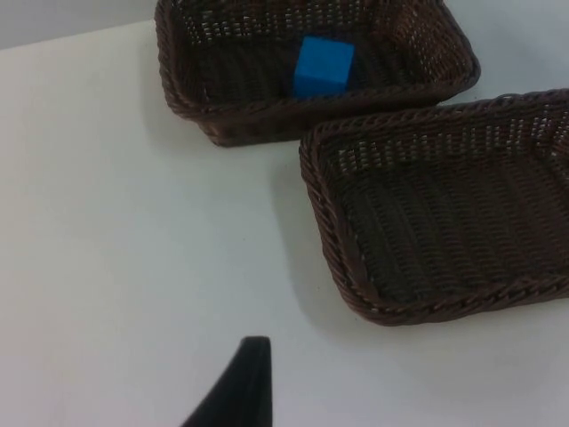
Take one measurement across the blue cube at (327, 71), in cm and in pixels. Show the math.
Actual size ≈ 4.8 cm
Edges: (297, 65), (348, 75)
Size in the image = √((348 - 297)² + (75 - 65)²) = 52 px
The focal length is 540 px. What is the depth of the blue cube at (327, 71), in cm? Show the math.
Depth = focal length · actual size / size in the image = 540 · 4.8 / 52 = 49.8 cm
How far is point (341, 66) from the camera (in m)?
0.507
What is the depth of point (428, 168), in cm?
50.7
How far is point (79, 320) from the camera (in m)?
0.424
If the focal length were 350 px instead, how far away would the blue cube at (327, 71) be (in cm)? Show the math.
Depth = focal length · actual size / size in the image = 350 · 4.8 / 52 = 32.3 cm
